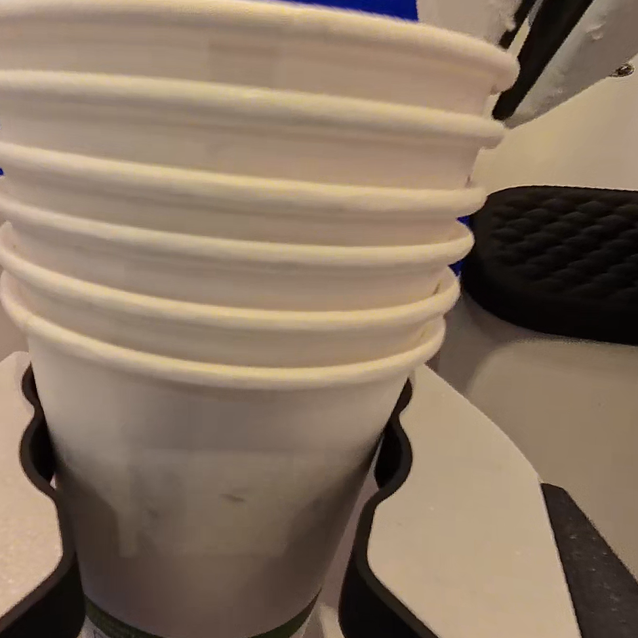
[request] How far away does the spot at <127, 164> sit from the point where this was shot?
[reply] 0.063m
[request] Does the nested cups at <222, 191> lie beyond 0.1m of the camera?
[reply] no
[request] Find the distance between the spot at <320, 383> and the camera.
[reply] 0.076m
[request] Looking at this photo, what's the depth of the spot at <415, 556>?
[reply] 0.075m
